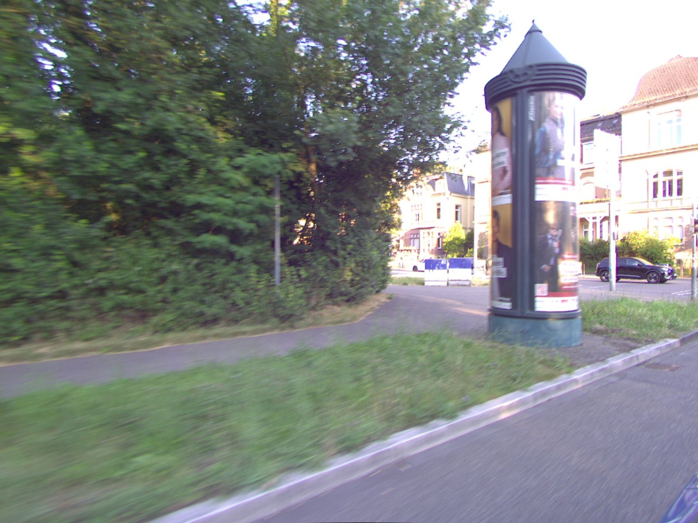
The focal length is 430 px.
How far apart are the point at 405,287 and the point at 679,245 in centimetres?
3252

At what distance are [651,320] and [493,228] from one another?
3588 mm

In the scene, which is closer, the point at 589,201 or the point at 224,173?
the point at 224,173

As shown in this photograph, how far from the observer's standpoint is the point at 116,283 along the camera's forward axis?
731 cm

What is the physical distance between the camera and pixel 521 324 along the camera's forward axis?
6887 millimetres

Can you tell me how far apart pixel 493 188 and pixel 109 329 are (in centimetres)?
685

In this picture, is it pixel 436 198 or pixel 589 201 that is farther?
pixel 436 198

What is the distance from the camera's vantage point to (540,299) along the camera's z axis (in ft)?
22.4

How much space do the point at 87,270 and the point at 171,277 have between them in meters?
1.27

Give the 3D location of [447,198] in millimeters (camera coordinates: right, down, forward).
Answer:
(13640, -8320, 59096)

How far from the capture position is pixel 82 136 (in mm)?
7010

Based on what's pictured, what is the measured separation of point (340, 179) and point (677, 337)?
812 centimetres

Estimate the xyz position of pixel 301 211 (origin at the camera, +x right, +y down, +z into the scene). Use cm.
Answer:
(-127, -131, 1174)

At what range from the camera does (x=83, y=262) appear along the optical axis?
23.3 feet

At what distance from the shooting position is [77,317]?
724 centimetres

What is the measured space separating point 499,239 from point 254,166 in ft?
15.0

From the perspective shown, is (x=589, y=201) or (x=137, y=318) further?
(x=589, y=201)

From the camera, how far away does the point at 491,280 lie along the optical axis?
7.60 m

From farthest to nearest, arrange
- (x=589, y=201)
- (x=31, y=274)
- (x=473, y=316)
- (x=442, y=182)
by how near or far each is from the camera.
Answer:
(x=442, y=182) > (x=589, y=201) > (x=473, y=316) > (x=31, y=274)

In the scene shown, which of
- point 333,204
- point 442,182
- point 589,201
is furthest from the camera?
point 442,182

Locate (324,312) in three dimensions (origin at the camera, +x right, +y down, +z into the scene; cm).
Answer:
(-54, 110, 966)

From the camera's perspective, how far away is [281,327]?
8.41 metres

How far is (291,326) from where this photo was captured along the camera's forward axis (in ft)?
28.1
